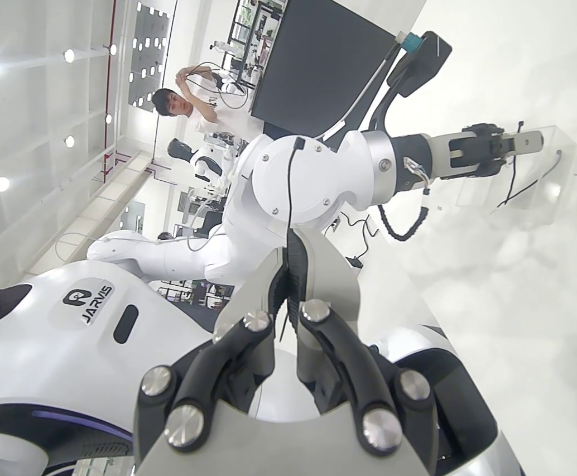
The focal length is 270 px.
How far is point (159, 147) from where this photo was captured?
224.84 inches

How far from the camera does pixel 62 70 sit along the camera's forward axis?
3.53 metres

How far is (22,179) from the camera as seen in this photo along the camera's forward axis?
3287mm

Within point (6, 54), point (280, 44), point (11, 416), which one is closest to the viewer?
point (11, 416)

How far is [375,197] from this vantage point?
0.26 meters

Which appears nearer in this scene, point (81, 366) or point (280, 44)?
point (81, 366)

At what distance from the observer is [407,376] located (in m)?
0.07

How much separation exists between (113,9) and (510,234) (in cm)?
634.0

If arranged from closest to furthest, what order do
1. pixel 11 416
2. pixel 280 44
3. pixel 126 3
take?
pixel 11 416
pixel 280 44
pixel 126 3

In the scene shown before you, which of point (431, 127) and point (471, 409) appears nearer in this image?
point (431, 127)

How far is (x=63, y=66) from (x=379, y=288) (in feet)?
16.72

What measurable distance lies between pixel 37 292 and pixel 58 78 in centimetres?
491.5

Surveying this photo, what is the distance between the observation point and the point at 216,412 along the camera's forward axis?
0.06 meters

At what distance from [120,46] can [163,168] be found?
2.34 metres

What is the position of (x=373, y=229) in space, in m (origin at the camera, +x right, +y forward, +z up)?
(0.530, 1.666, 0.057)

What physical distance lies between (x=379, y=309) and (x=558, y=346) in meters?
1.22

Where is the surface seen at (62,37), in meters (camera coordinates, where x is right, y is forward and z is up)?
(-3.162, 3.351, 2.828)

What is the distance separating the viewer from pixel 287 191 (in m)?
0.23

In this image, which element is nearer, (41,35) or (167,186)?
(41,35)

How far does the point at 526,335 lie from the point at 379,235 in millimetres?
1364

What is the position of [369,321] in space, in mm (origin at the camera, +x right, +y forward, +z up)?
(449, 1449, -447)

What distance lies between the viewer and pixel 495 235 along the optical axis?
0.33 meters

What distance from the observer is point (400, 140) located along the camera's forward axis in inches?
9.97
